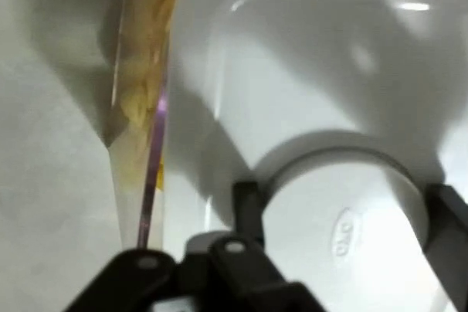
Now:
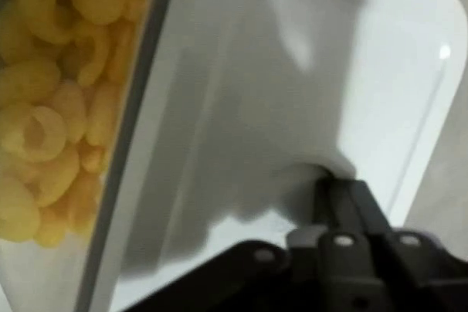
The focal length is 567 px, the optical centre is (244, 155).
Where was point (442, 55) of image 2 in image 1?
moved
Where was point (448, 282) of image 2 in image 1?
on the gripper
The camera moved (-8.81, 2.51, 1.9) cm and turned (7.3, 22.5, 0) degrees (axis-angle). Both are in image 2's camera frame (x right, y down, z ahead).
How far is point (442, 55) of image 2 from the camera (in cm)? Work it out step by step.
In image 1: it moved, so can't triangulate
Estimated depth ≈ 17.2 cm
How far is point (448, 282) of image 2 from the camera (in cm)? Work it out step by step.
In image 1: it moves with the camera, so can't triangulate
Estimated depth ≈ 10.5 cm
